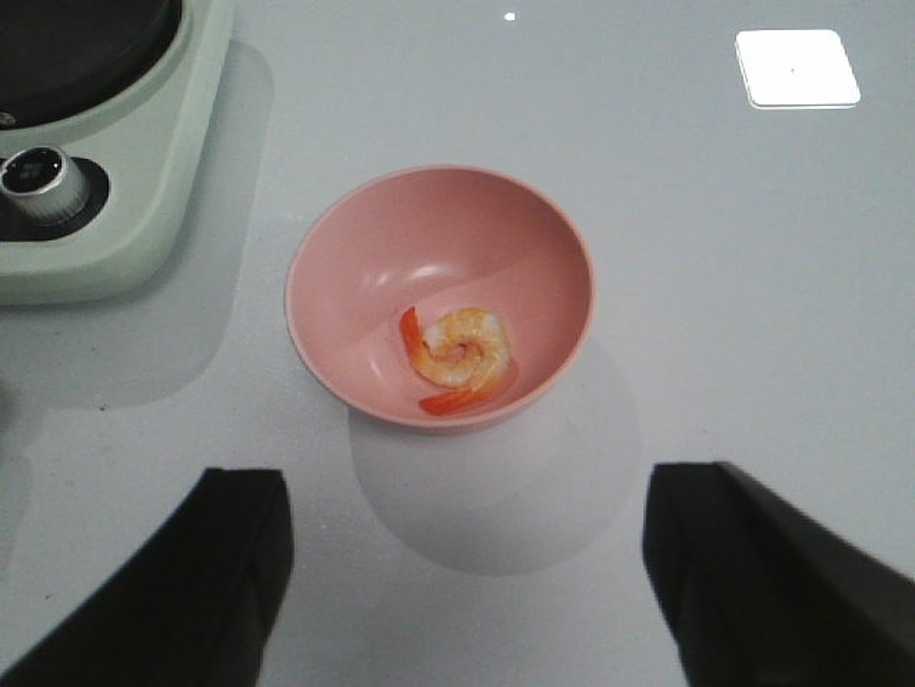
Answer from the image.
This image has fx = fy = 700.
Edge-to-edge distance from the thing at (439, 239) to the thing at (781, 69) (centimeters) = 18.8
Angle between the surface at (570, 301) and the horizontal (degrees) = 64
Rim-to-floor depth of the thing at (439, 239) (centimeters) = 4.9
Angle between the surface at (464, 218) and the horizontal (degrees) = 62
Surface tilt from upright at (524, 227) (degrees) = 23
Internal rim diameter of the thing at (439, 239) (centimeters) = 12.8
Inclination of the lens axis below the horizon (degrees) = 61
